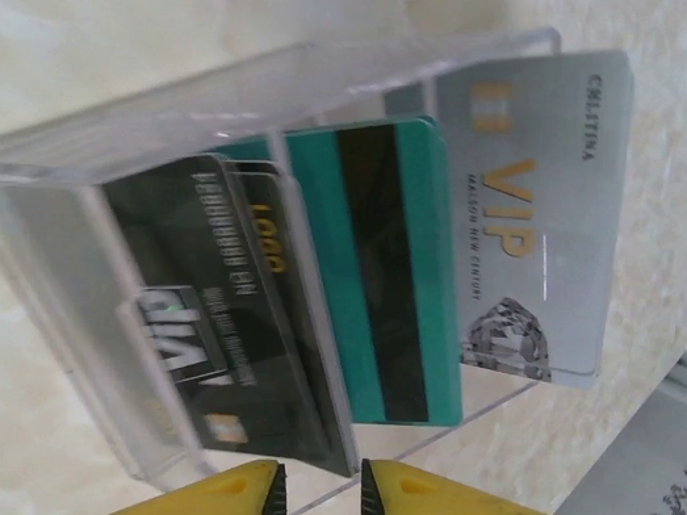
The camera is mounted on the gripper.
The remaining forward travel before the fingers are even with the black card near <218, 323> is 3 cm.
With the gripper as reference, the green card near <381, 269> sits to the right.
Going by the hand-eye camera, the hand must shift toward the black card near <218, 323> up.
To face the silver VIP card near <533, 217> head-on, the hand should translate 5 cm to the right and 3 cm up.
